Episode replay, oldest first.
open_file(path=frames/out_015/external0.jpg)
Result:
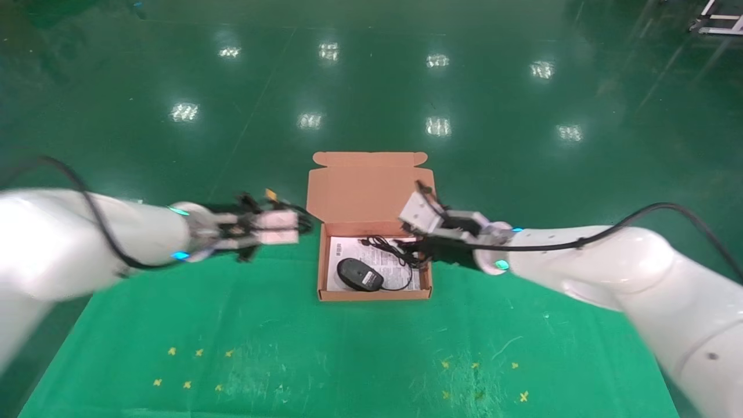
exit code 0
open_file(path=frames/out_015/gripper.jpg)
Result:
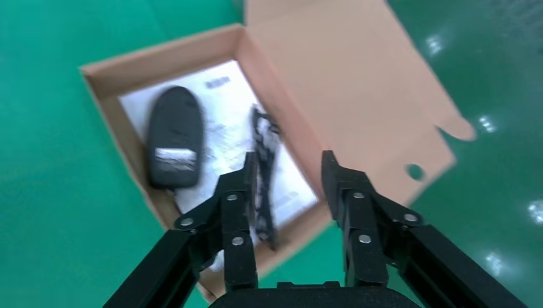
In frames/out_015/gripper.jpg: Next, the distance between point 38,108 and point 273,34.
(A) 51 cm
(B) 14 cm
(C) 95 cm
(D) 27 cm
D
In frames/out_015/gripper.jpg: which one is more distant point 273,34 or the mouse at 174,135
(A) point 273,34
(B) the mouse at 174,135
A
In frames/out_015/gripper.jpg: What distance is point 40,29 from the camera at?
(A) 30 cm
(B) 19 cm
A
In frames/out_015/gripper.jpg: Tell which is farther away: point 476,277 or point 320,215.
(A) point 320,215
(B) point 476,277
A
